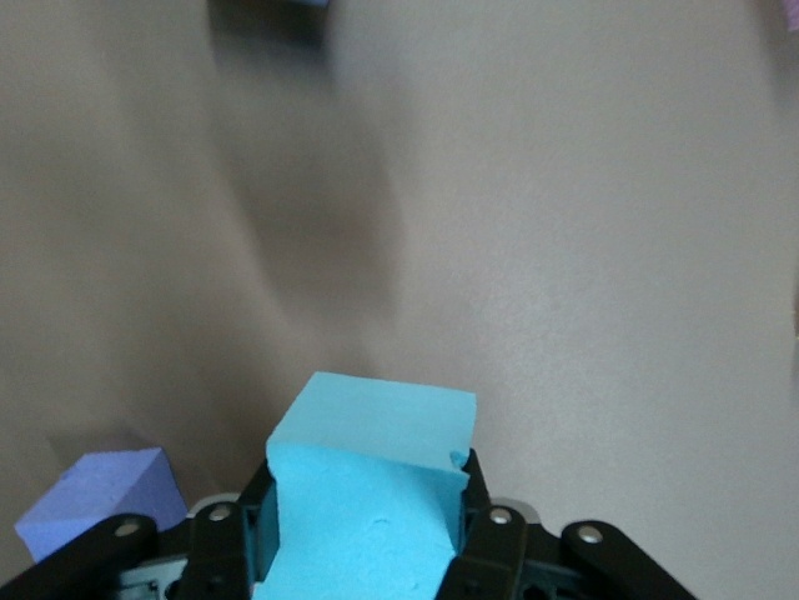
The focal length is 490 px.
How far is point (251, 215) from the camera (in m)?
0.269
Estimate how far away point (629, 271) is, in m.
0.274
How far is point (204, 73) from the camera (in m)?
0.243
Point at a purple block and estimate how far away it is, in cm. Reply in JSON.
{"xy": [106, 484], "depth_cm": 30.0}
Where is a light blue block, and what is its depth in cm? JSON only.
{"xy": [367, 455], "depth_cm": 12.9}
